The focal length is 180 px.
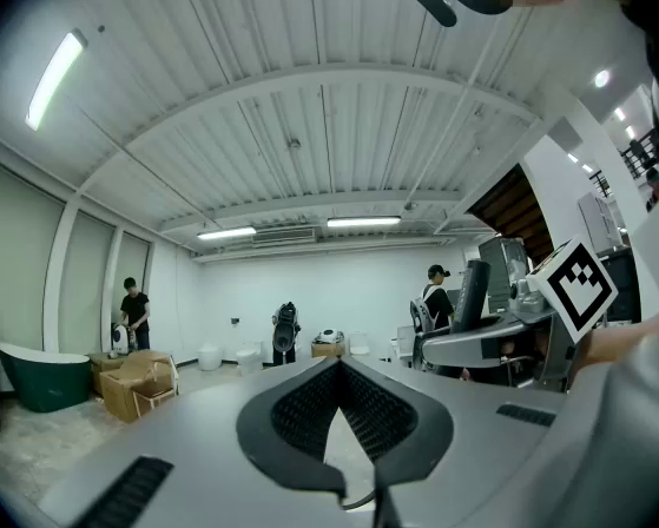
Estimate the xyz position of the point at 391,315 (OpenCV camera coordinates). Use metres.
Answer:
(1.349, 1.115, 3.637)

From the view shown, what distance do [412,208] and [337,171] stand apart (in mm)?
1174

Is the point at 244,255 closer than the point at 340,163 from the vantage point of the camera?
No

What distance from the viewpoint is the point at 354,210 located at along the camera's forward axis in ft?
10.231

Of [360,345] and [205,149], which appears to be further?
[360,345]

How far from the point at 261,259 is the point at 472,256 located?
527.8 centimetres

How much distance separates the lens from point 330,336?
2941 mm

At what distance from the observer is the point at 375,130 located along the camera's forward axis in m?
1.564

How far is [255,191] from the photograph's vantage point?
7.947 feet

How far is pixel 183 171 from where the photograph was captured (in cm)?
175.8

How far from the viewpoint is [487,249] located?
7.318 feet

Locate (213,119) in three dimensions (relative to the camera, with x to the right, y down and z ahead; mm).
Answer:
(-1102, -1367, 1246)

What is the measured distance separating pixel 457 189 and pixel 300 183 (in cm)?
255.2

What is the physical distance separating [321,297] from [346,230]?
5.162 feet

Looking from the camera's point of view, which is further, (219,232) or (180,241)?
(180,241)

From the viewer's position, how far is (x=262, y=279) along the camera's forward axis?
396.8 cm

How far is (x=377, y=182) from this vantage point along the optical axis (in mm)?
2391

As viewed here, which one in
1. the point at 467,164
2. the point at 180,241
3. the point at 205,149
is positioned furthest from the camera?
the point at 180,241

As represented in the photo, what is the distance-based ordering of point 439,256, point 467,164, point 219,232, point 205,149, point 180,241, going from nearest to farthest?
point 205,149 → point 467,164 → point 219,232 → point 180,241 → point 439,256

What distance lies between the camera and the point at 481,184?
1892 mm

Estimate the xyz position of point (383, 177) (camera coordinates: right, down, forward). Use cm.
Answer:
(75.3, -121.9, 228.8)

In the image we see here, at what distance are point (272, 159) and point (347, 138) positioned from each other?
88.6 cm

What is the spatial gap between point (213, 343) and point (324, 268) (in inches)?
126.47
